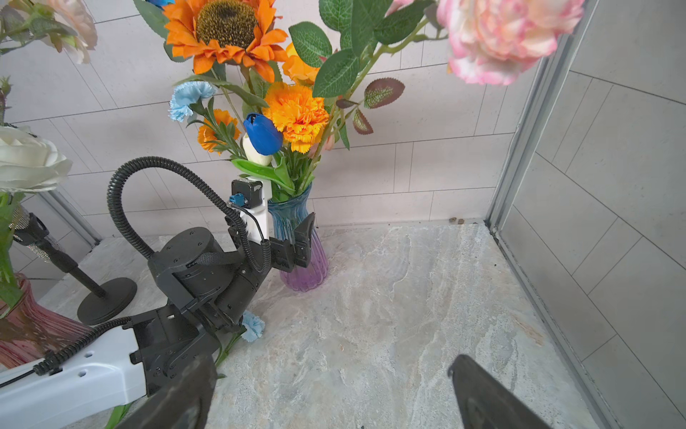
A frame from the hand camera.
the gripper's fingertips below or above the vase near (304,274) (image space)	below
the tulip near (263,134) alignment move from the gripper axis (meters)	0.08 to the left, 0.05 up
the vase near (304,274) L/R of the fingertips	left
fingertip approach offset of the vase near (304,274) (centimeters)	34
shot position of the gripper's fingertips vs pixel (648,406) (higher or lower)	higher
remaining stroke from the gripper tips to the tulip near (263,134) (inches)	9
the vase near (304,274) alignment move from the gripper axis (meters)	0.07 to the left, 0.22 down
